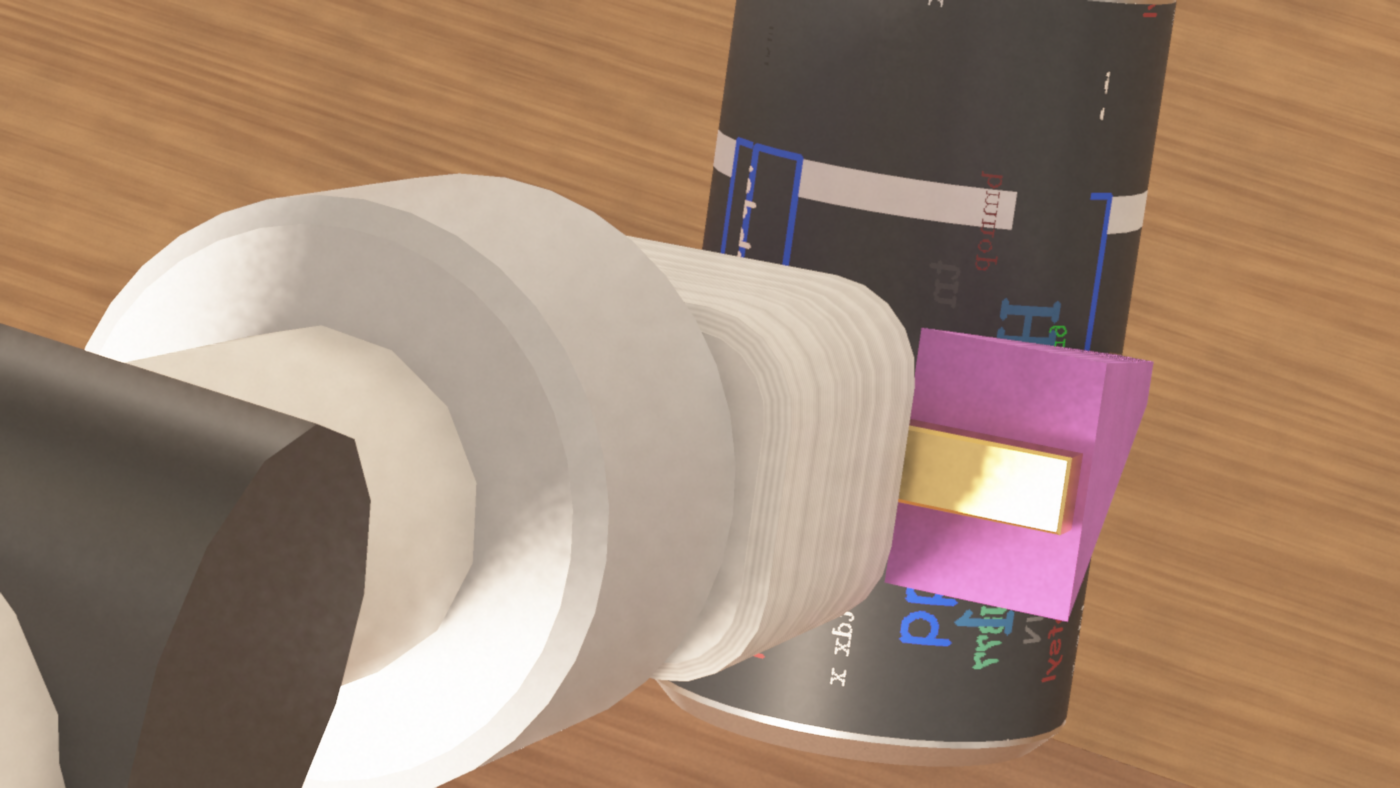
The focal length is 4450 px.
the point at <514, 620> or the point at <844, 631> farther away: The point at <844, 631>
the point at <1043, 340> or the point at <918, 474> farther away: The point at <1043, 340>
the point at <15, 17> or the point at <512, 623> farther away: The point at <15, 17>
